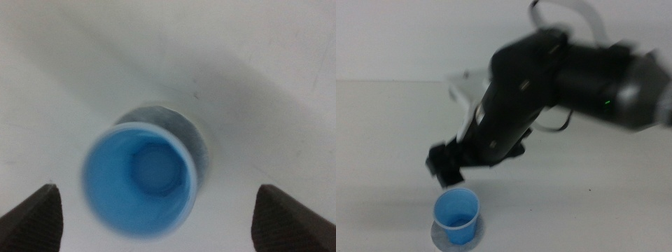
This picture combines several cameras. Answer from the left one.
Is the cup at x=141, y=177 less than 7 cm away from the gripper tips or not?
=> no
